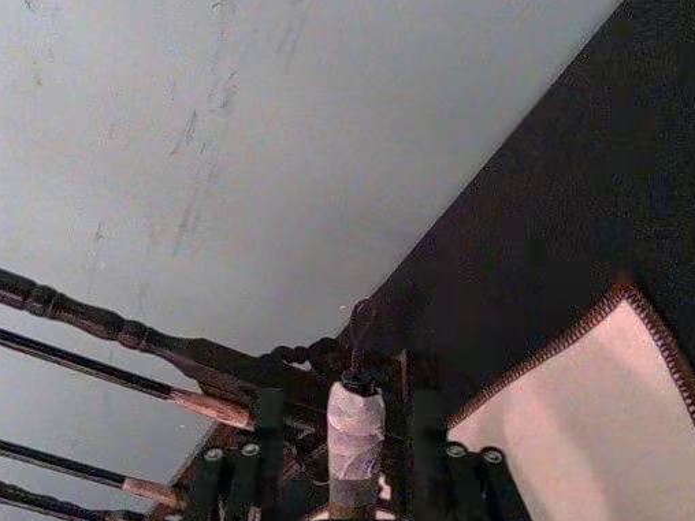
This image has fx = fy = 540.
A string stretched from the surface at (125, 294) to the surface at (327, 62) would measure 283 millimeters.
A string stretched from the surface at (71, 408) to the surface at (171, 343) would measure 469 millimeters.
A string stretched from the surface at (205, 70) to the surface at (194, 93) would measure 18 millimeters.
